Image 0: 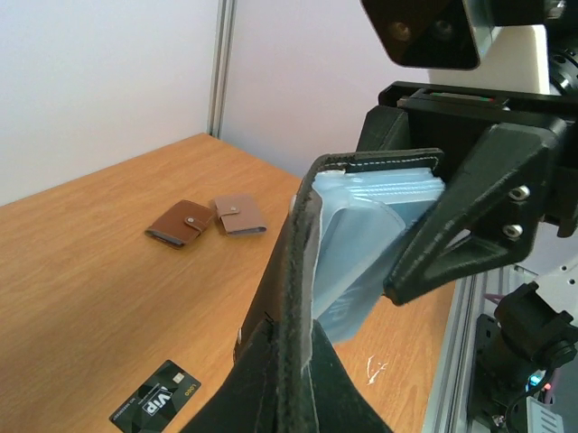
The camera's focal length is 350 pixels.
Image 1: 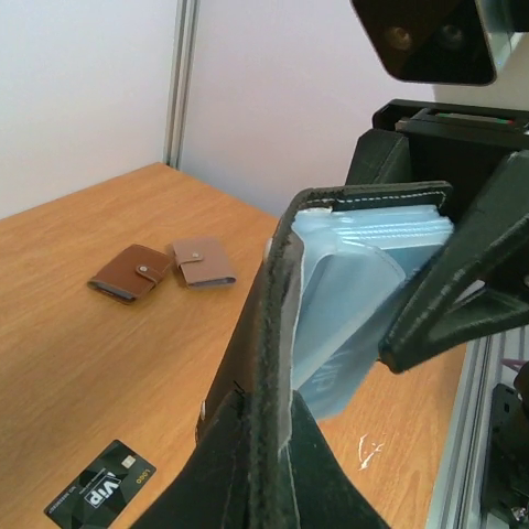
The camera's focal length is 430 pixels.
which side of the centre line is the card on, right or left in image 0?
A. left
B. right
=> A
